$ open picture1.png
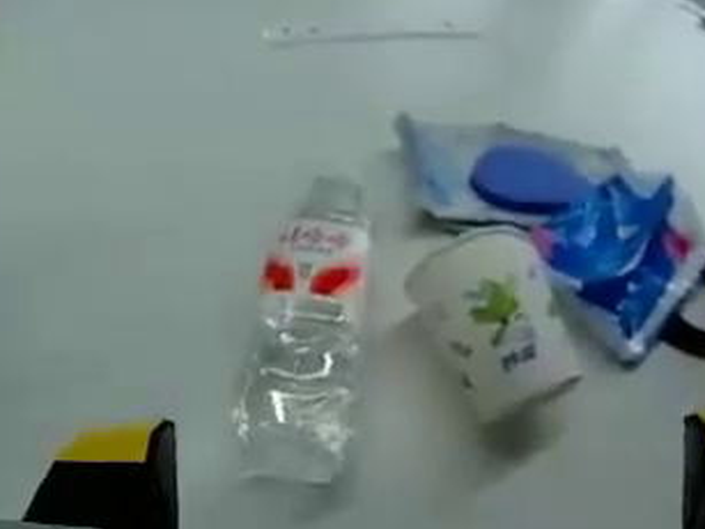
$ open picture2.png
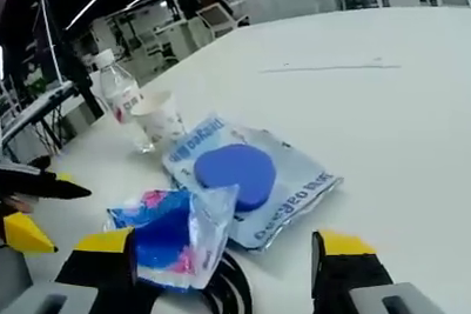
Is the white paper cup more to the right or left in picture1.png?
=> Right
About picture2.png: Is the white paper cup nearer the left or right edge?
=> Left
